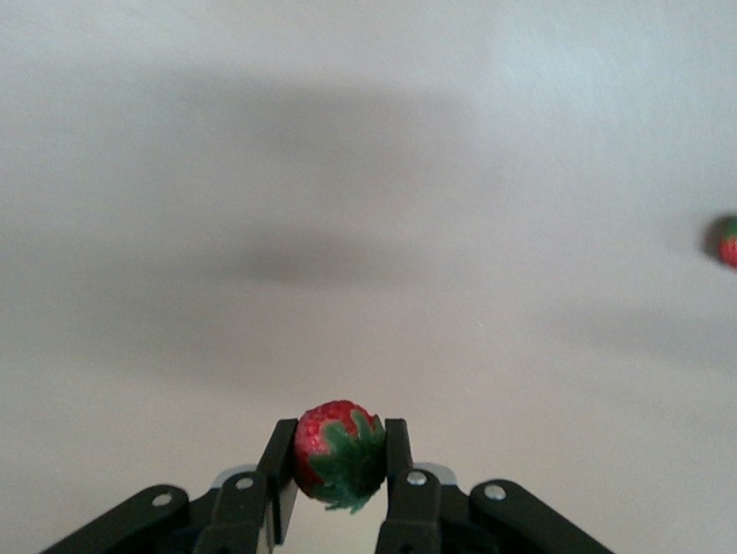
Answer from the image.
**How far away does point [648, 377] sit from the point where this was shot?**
Around 0.343 m.

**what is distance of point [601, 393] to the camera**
Around 0.354 m.

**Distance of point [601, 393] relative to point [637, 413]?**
Around 0.035 m.

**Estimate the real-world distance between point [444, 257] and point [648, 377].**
Around 0.186 m.

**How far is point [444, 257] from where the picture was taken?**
Around 0.329 m.

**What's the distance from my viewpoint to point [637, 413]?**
Around 0.357 m.

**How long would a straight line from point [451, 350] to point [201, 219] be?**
Around 0.219 m.

